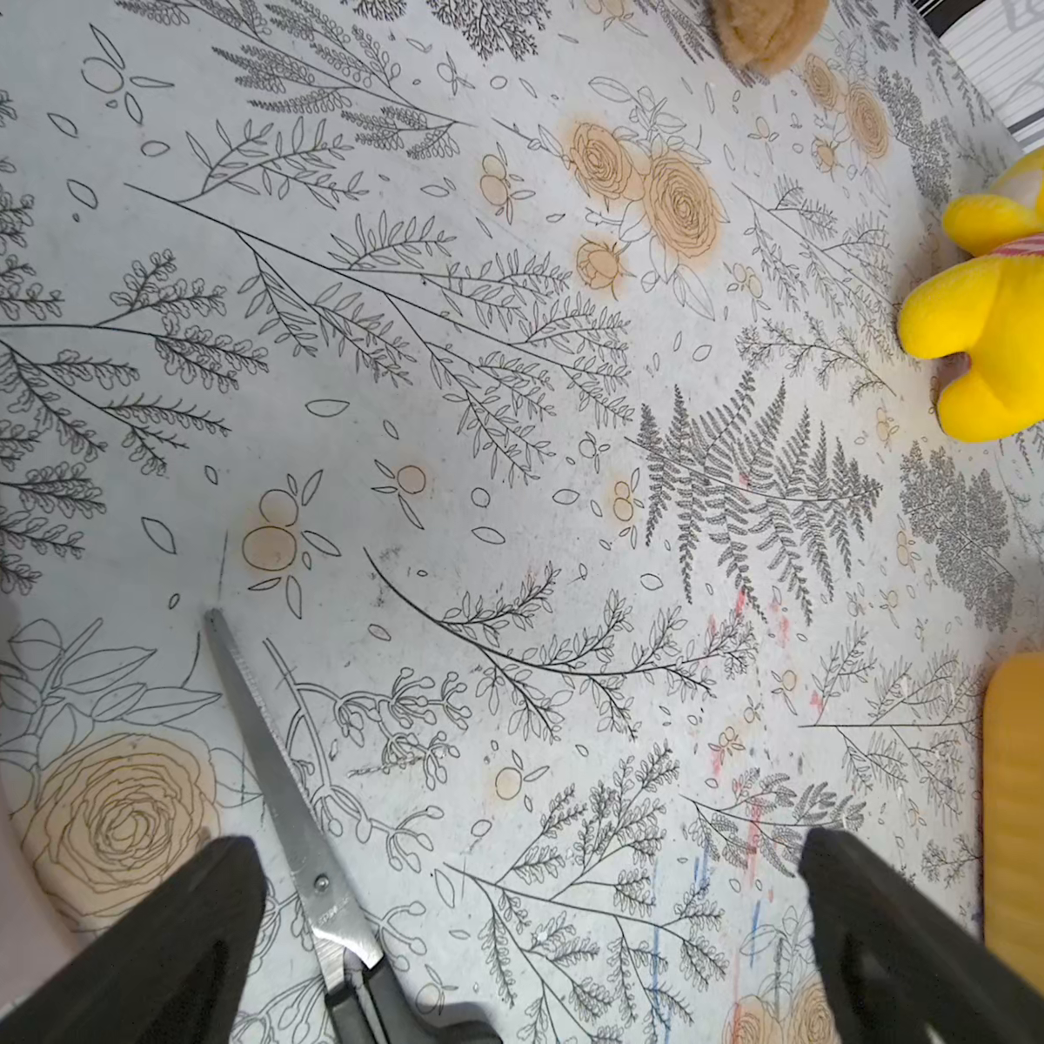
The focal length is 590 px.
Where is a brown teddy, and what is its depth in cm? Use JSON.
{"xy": [773, 41], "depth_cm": 24.5}
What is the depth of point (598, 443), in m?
0.21
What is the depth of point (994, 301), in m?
0.28
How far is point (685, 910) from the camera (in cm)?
20.6
